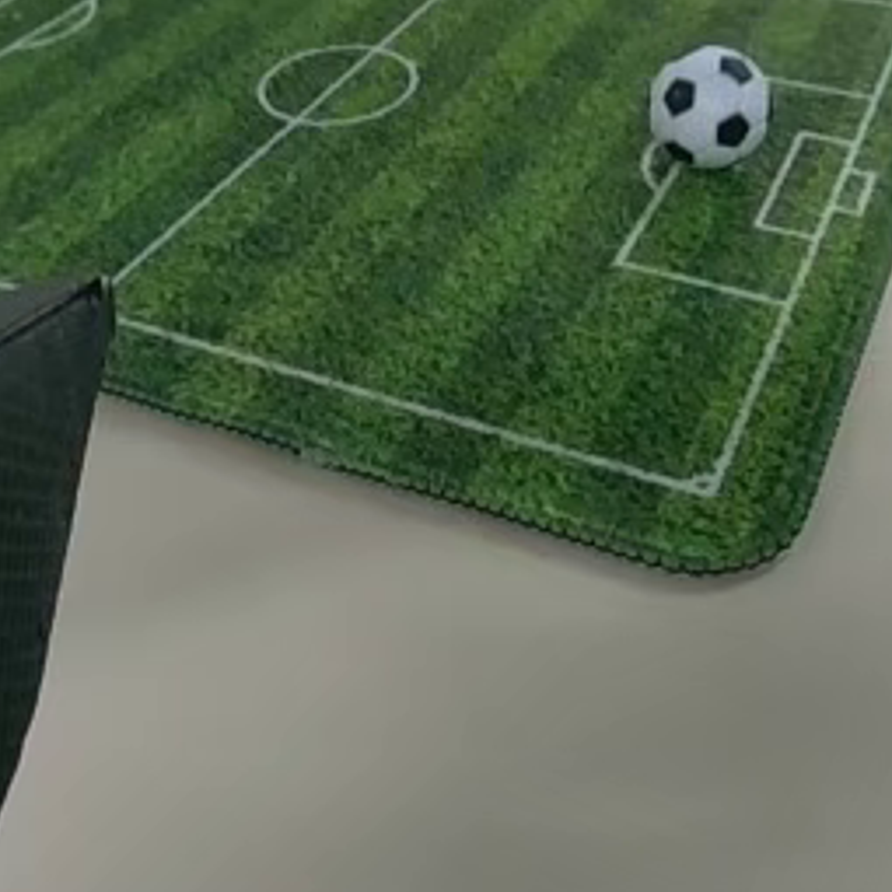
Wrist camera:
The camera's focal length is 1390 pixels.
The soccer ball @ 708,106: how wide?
0.9 in
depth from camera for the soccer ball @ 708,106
10.0 in
